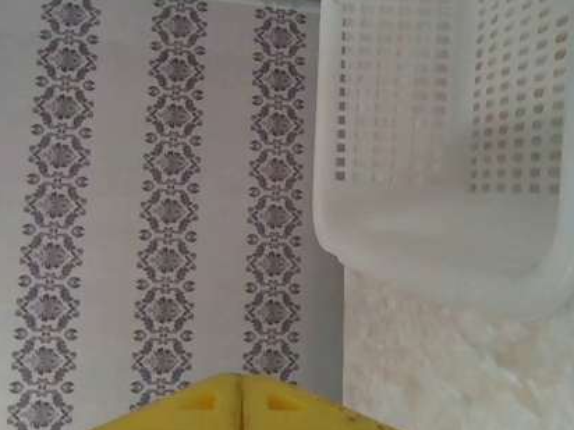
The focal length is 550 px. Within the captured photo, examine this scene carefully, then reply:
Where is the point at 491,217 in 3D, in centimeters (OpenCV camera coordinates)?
(13.5, 0.2, 37.7)

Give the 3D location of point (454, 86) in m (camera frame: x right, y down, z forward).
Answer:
(0.122, -0.094, 0.407)

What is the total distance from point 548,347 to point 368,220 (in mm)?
136

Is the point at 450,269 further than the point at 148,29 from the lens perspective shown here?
No

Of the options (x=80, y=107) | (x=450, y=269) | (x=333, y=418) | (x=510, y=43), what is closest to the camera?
(x=333, y=418)

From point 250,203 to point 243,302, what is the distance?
12.3cm

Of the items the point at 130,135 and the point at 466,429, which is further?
the point at 130,135

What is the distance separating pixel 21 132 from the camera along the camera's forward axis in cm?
62.3

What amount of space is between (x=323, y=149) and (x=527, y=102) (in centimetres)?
13.5

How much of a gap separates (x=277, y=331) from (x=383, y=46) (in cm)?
39.8

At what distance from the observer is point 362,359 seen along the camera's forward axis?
0.585 meters

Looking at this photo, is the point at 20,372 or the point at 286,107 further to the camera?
the point at 286,107

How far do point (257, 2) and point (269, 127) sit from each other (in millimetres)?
169

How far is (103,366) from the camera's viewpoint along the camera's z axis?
0.627 m

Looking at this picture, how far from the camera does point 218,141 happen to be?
68.6cm

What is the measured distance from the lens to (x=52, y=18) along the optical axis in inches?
25.26

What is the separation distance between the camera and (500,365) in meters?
0.370

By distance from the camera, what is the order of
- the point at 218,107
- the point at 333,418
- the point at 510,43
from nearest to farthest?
1. the point at 333,418
2. the point at 510,43
3. the point at 218,107

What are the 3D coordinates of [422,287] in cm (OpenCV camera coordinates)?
(6.1, 3.3, 25.7)

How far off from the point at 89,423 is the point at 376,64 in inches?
19.79

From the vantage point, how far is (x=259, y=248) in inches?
27.11

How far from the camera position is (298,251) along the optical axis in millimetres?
701

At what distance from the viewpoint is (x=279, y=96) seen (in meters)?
0.713
